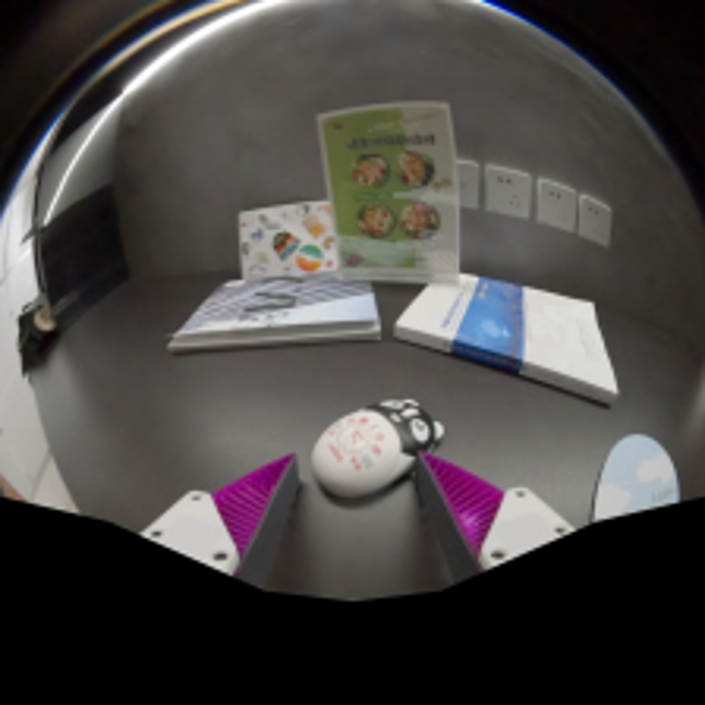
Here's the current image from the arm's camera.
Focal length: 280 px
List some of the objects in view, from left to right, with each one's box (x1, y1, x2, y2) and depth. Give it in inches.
1. stacked book: [167, 274, 381, 352], 15.6 in
2. white patterned card: [239, 201, 340, 280], 19.9 in
3. white panda mouse: [312, 400, 444, 497], 6.9 in
4. green menu sign: [318, 104, 460, 280], 14.0 in
5. stacked book: [397, 274, 620, 403], 12.3 in
6. white wall socket: [456, 161, 482, 208], 14.6 in
7. white wall socket: [485, 164, 532, 217], 14.5 in
8. white wall socket: [538, 179, 579, 233], 13.5 in

